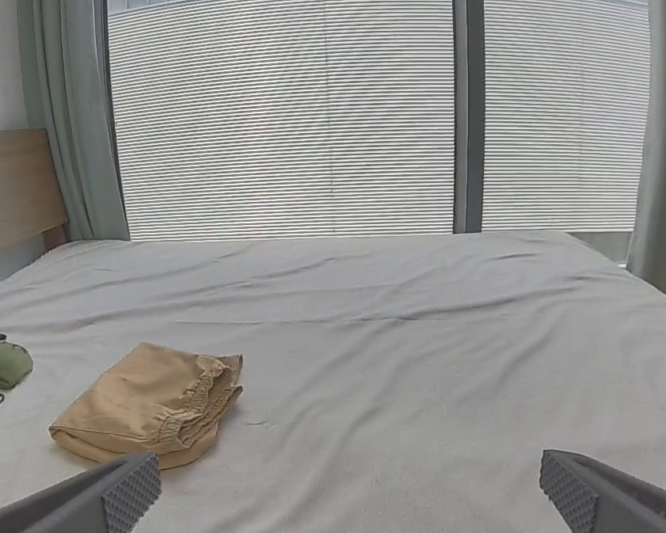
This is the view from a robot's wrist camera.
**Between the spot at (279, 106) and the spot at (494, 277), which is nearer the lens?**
the spot at (494, 277)

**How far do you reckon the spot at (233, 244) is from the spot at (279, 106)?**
0.55 meters

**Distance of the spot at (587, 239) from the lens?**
1.47 meters

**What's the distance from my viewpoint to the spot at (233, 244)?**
1.45 meters

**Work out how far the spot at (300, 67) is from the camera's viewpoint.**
1.43 meters

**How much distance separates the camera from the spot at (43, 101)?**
1.33 meters

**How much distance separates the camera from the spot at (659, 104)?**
1.20 meters

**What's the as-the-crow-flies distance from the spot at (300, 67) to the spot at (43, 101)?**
1.01 meters

